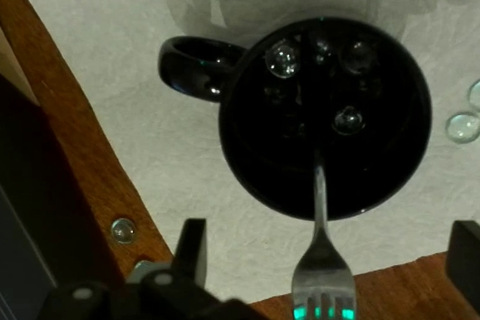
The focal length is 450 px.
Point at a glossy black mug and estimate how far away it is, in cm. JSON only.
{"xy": [262, 170], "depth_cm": 19.9}
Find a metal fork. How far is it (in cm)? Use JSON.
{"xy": [324, 268], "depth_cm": 17.2}
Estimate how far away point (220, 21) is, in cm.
25.4
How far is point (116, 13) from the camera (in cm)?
26.0
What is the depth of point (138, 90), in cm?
27.7
